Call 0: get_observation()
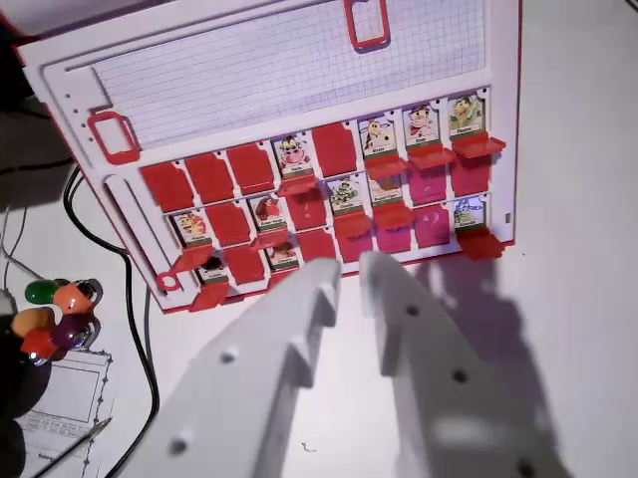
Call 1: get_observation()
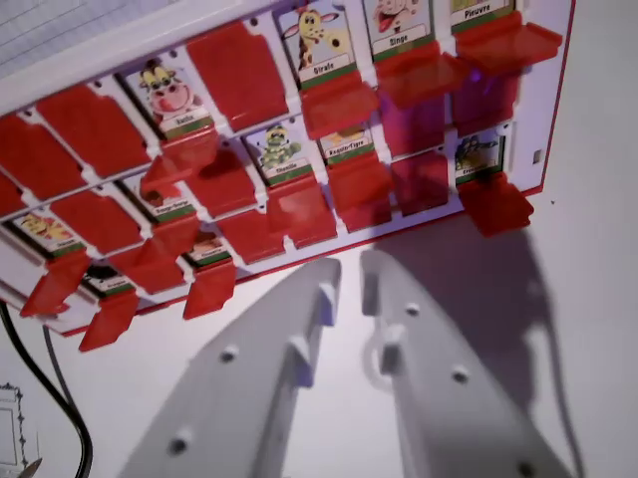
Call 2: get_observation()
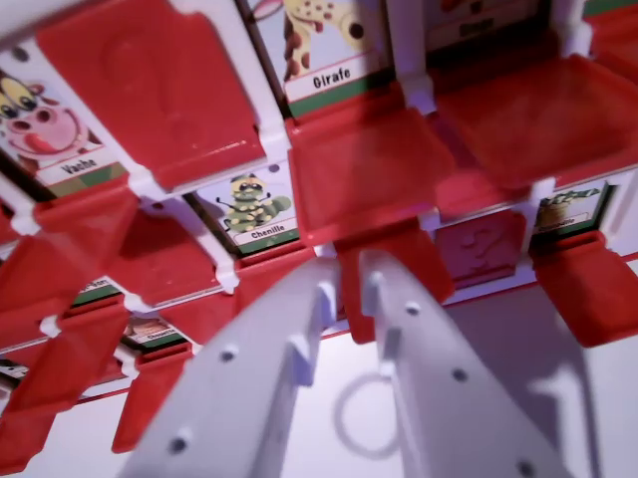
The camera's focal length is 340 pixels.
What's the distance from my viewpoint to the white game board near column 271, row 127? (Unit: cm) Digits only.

7.3

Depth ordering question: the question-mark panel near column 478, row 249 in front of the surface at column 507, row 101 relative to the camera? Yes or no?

no

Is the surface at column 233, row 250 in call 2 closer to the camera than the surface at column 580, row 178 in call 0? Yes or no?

yes

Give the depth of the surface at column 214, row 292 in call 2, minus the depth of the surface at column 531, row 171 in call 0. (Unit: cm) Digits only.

-19.8

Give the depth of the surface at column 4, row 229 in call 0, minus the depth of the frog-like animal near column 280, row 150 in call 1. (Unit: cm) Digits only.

20.1

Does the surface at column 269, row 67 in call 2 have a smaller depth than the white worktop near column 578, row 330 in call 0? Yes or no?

yes

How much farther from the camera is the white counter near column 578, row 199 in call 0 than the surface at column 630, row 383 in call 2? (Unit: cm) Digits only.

15.5

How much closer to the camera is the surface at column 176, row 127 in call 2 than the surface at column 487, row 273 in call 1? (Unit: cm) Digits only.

13.5

